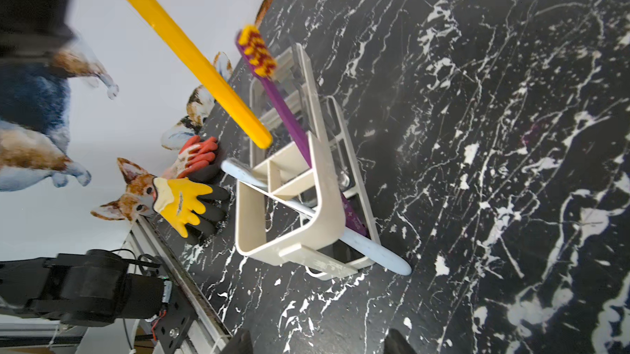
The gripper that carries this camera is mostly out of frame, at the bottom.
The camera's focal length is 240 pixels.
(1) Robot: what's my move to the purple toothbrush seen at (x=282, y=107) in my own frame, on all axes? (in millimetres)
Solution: Left 25 millimeters, up 72 millimeters, forward 111 millimeters.
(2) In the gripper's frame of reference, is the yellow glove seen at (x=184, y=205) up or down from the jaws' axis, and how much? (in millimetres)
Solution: Down 105 millimeters.
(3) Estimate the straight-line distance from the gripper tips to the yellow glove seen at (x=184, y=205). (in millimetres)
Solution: About 421 millimeters.
